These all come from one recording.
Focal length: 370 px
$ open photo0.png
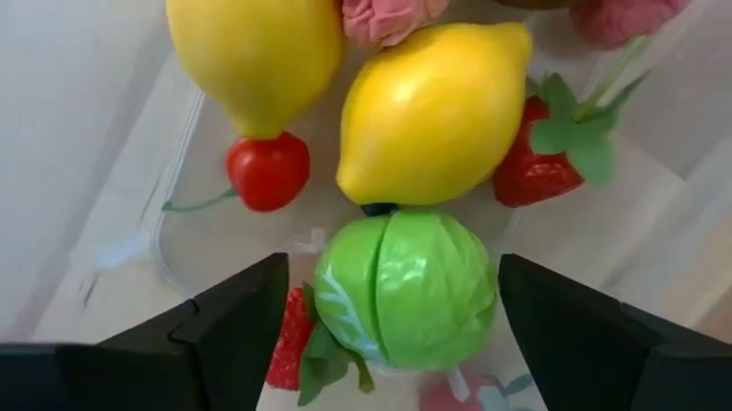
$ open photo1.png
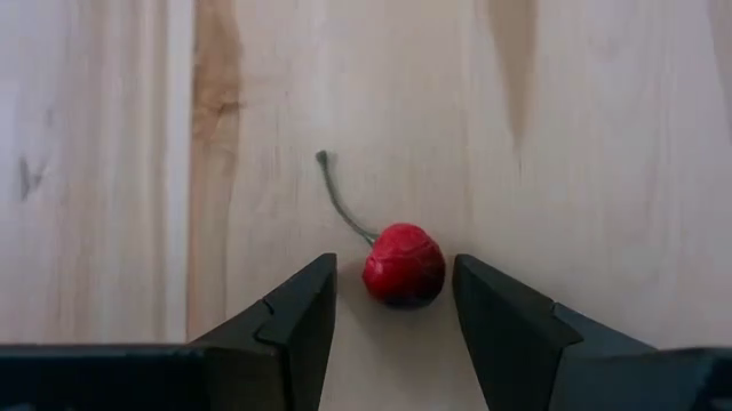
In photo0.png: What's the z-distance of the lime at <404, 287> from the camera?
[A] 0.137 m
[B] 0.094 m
[B]
